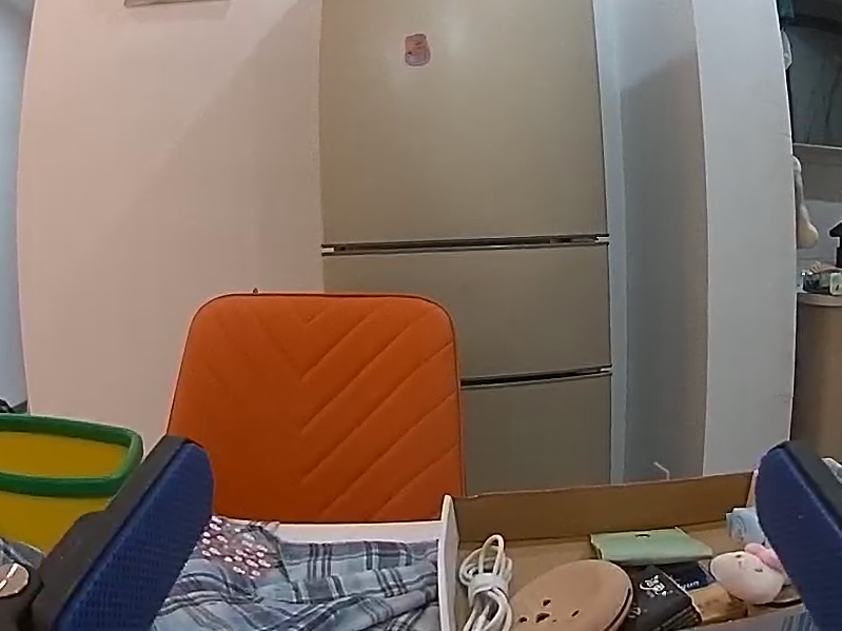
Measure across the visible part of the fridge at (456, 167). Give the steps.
True span ≈ 51.2 cm
Opposite edges: (322, 172), (603, 162)
Span in the image = sqrt((603 - 322)^2 + (172 - 162)^2) = 281 px
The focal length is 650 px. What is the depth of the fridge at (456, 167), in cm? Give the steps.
Distance = focal length * true span / span in the image = 650 * 51.2 / 281 = 118.4 cm
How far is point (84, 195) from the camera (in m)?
1.50
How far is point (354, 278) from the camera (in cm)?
111.1
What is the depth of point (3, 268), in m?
2.85
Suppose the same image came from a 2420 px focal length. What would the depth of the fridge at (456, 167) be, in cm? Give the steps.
Distance = focal length * true span / span in the image = 2420 * 51.2 / 281 = 440.9 cm
